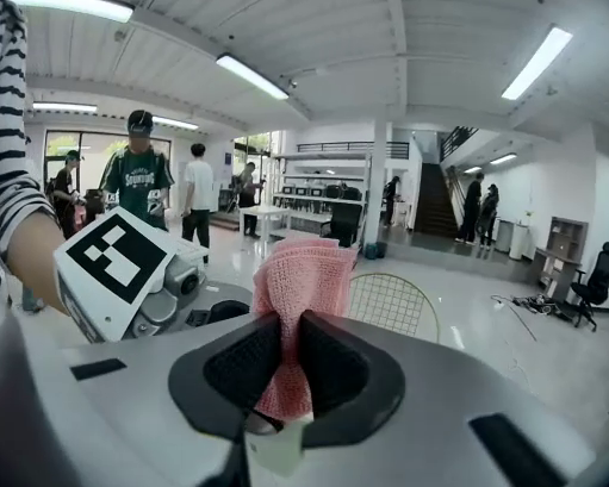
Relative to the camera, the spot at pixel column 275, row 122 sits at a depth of 3.6m.
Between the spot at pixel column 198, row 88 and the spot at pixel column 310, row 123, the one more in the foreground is the spot at pixel column 198, row 88.
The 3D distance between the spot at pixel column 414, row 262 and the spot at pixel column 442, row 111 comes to 2.7m.
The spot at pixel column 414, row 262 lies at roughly 3.1m from the camera.
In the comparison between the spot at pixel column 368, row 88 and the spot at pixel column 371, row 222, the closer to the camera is the spot at pixel column 368, row 88.
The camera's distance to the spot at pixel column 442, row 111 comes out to 2.2m.
